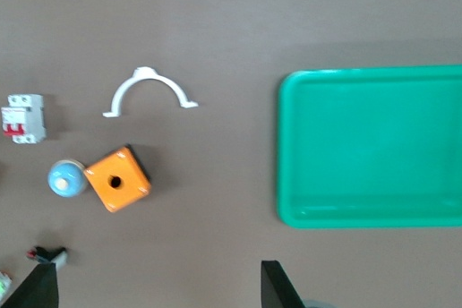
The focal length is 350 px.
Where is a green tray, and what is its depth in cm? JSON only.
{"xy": [372, 149], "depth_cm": 58.1}
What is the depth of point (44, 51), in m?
0.577
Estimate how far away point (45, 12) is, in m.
0.564
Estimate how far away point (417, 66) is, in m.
0.539
